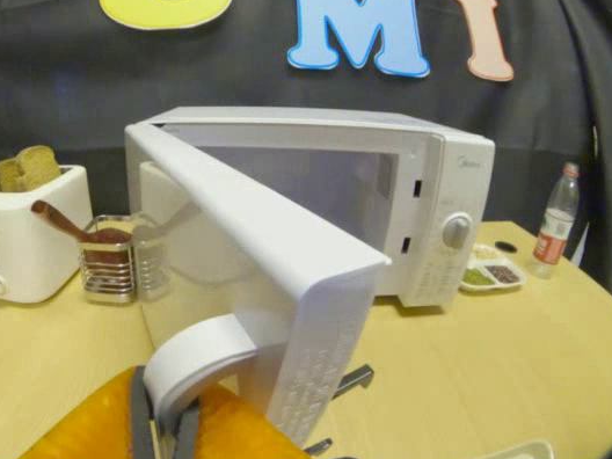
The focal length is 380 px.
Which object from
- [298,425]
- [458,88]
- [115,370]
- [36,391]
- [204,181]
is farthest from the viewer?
[458,88]

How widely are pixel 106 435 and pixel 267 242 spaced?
8.3cm

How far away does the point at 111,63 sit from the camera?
0.634 m

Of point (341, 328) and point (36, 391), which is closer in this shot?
point (341, 328)

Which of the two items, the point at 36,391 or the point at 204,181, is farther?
the point at 36,391

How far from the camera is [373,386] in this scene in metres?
0.385

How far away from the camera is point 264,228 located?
0.121 metres

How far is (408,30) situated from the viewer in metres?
0.798

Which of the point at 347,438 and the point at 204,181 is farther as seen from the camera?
the point at 347,438

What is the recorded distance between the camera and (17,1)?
0.481 m

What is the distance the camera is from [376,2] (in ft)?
2.487

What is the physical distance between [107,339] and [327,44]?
810 millimetres

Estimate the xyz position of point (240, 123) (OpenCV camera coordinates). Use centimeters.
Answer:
(-6.7, -13.2, 38.8)

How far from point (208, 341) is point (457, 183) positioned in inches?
15.87

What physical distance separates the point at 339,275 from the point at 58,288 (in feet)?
1.672

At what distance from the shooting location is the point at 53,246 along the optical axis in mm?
421

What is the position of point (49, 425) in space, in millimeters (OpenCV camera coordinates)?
(-213, 221, 240)

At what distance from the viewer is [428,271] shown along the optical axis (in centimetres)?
49.3

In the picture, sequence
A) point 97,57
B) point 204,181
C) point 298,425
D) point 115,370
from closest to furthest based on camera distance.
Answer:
1. point 298,425
2. point 204,181
3. point 115,370
4. point 97,57

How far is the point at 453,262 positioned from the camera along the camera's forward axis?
49.2 centimetres

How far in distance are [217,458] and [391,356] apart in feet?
1.291

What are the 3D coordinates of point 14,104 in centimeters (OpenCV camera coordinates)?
(-61.1, -31.8, 57.7)

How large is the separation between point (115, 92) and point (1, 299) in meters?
0.544
